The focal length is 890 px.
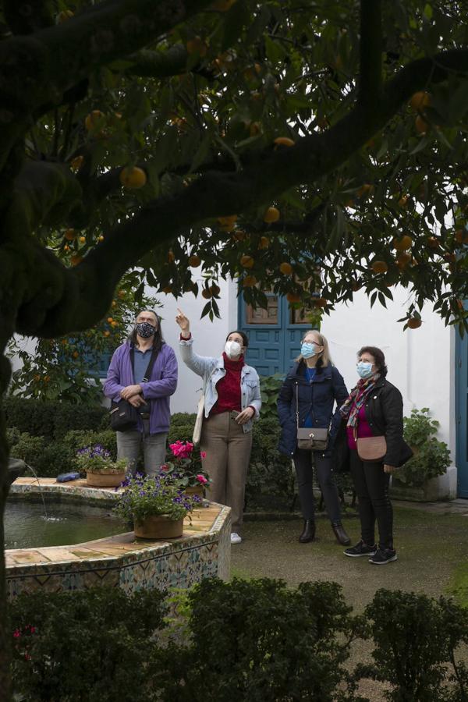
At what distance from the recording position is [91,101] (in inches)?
106

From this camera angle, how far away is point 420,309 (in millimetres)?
4812

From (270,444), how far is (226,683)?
22.6 ft

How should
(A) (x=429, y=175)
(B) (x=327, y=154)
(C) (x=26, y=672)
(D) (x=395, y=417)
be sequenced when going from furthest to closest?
(D) (x=395, y=417), (A) (x=429, y=175), (C) (x=26, y=672), (B) (x=327, y=154)

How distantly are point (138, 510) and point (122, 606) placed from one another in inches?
78.0

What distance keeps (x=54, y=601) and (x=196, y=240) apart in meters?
1.69

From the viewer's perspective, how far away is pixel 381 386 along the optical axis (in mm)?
7668

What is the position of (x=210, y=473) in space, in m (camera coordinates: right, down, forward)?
(-0.23, 1.15, 8.46)

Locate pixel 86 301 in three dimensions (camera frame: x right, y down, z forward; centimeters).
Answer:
(-42, -14, 257)

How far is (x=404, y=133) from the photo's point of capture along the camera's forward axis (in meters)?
2.55

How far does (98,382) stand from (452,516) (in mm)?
5716

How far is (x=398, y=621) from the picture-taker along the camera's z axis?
11.5 feet

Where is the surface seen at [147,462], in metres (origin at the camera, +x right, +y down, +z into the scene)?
(-0.77, 1.00, 8.02)

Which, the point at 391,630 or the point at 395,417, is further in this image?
the point at 395,417

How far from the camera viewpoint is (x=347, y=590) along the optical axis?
22.6 ft

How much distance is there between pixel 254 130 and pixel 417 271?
195cm

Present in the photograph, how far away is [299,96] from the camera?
114 inches

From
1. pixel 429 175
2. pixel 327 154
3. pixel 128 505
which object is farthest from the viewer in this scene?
pixel 128 505

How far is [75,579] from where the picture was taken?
4918 millimetres

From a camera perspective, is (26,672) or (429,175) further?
(429,175)

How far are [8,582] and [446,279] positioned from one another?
9.18 ft

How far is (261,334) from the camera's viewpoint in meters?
12.8

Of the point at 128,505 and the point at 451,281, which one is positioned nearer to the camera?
the point at 451,281
